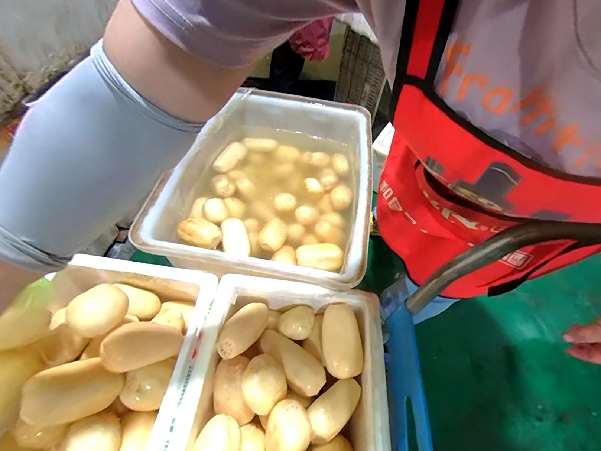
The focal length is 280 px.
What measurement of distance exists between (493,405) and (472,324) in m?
0.366

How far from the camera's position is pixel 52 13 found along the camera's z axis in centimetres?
64.5

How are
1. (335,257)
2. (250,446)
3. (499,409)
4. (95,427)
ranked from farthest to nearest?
(499,409), (335,257), (250,446), (95,427)

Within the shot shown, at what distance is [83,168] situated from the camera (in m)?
0.232

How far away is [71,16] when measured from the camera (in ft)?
2.252

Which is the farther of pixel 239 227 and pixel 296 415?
pixel 239 227

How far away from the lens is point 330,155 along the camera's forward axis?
116.8 cm

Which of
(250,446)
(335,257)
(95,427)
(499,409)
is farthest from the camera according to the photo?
(499,409)

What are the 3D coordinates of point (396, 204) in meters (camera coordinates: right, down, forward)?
(0.211, -0.045, 0.611)

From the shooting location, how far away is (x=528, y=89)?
0.568 ft

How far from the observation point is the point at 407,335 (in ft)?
1.674

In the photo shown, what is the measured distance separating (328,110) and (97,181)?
0.997 meters

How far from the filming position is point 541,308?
49.02 inches

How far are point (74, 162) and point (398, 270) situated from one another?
1.187 m

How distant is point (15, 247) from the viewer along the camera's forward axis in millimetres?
231

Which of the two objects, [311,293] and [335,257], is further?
[335,257]

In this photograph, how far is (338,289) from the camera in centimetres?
62.6

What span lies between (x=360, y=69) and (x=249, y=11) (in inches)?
56.69

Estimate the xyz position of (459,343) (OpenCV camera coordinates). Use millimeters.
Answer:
(721, 534, 1267)

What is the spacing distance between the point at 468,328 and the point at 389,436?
1.051 meters

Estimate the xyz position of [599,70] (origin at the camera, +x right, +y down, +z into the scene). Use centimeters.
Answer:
(14.3, -7.4, 13.3)

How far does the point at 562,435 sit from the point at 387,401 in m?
0.846

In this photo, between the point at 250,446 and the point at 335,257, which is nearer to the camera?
the point at 250,446
